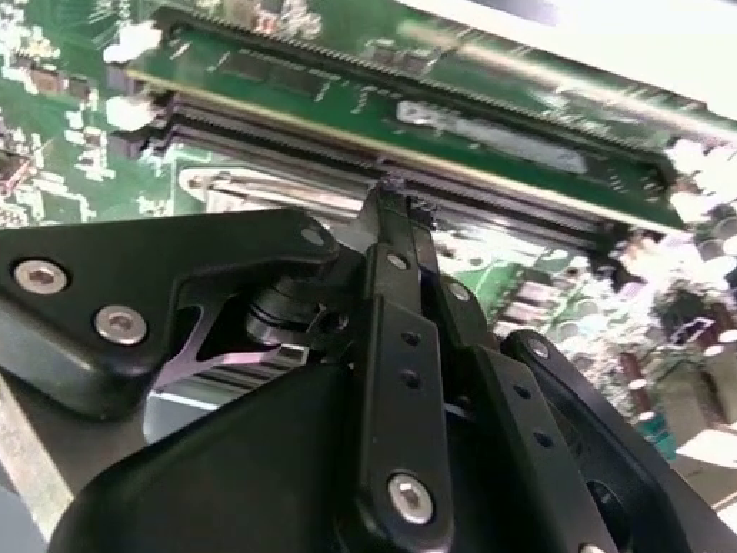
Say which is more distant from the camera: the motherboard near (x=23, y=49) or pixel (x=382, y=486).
The motherboard near (x=23, y=49).

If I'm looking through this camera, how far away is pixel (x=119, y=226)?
3.4 inches.

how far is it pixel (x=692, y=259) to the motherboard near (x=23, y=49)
8.2 inches.

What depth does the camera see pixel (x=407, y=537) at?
2.3 inches.

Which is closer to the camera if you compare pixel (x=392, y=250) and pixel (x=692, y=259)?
Pixel (x=392, y=250).

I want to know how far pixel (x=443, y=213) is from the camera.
6.6 inches.

